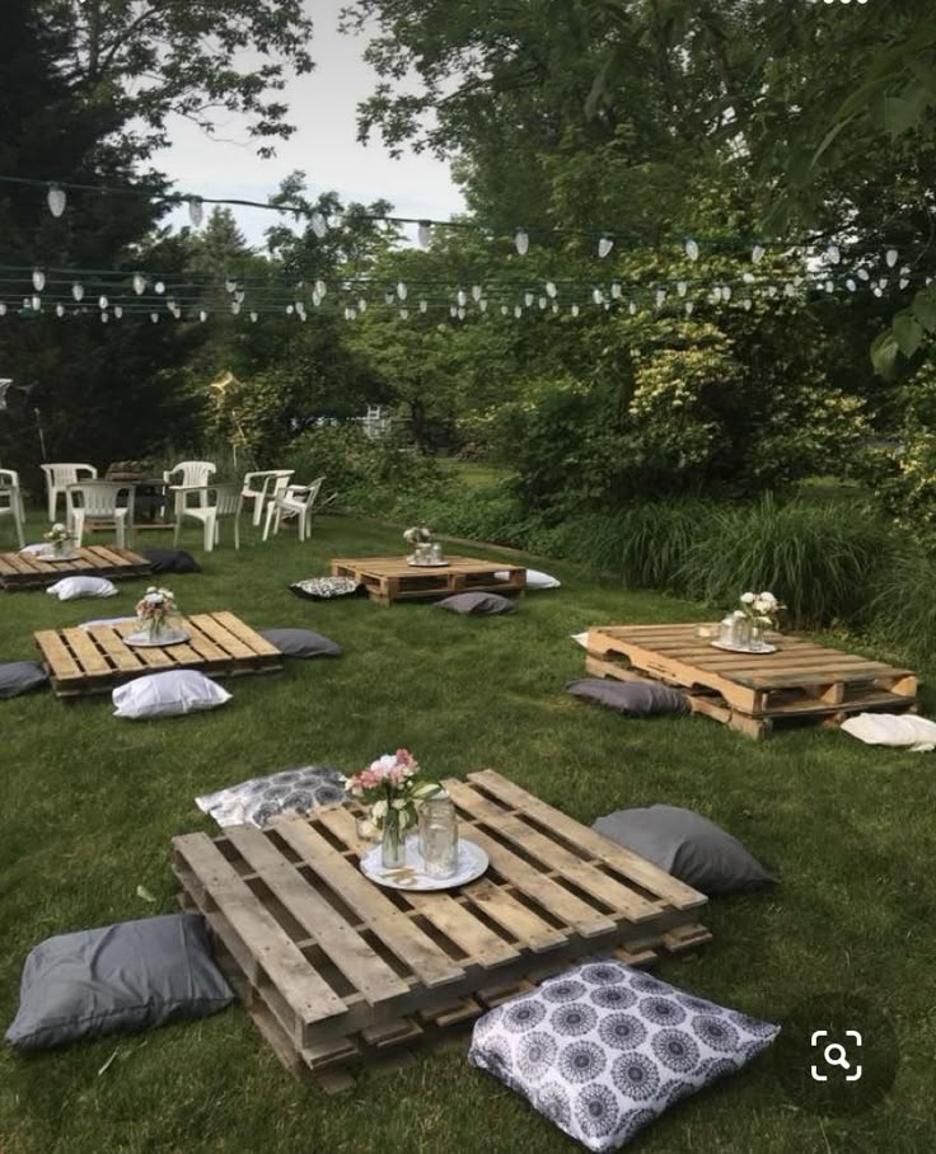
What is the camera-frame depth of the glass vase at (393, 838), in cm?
294.9
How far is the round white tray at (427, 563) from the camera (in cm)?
862.5
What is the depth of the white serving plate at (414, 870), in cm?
294.5
